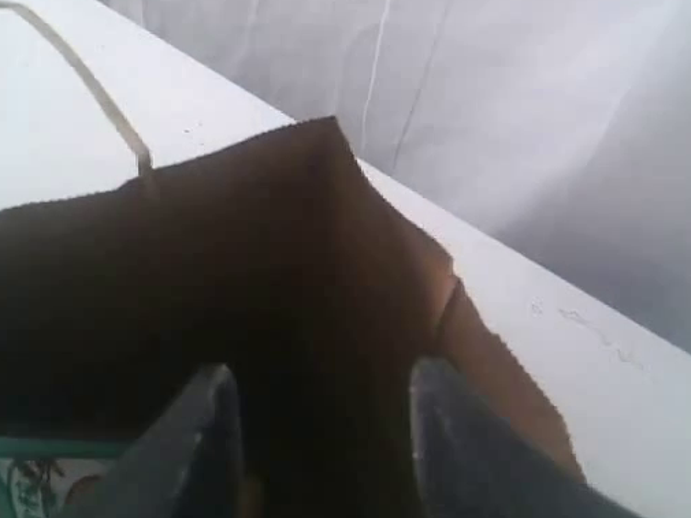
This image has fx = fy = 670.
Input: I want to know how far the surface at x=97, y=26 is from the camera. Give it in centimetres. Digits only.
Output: 65.8
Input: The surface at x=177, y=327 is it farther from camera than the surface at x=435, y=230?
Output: no
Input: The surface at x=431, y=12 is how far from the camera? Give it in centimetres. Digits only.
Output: 58.1
